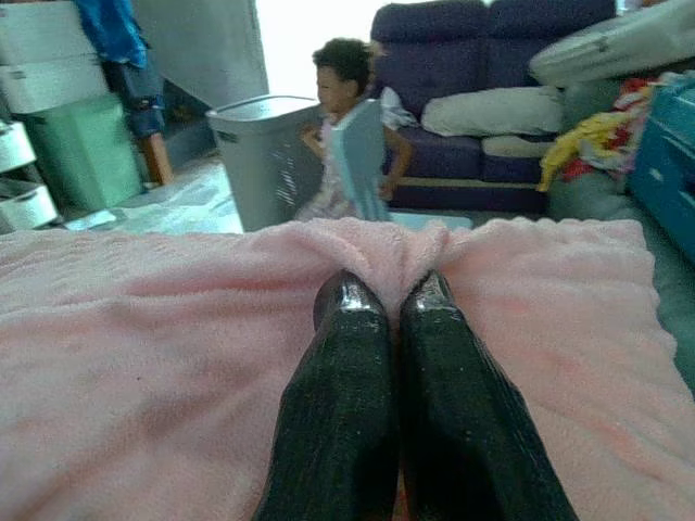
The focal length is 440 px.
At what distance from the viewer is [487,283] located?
11.9 cm

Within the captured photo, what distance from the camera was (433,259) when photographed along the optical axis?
0.355 ft

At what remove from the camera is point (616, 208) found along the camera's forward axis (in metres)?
1.05

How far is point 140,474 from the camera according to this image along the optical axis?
80mm

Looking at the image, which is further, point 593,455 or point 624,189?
point 624,189

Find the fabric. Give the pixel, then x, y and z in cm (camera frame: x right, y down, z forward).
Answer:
[162, 357], at (-4.2, 2.4, 10.1)

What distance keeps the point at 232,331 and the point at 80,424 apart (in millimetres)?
35

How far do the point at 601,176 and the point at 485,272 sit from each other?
4.120 ft

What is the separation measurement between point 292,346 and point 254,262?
0.088 ft

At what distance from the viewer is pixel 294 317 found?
0.10 metres

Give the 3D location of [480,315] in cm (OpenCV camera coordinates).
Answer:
(3.4, 1.6, 11.4)

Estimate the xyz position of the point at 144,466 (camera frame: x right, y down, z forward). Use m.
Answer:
(-0.038, 0.039, 0.082)

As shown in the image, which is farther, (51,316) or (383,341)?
(51,316)

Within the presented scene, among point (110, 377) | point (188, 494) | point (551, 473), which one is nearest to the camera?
point (551, 473)

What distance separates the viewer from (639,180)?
3.334 ft

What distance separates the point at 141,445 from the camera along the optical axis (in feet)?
0.28

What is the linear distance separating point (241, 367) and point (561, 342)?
78mm

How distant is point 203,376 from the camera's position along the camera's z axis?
0.317ft
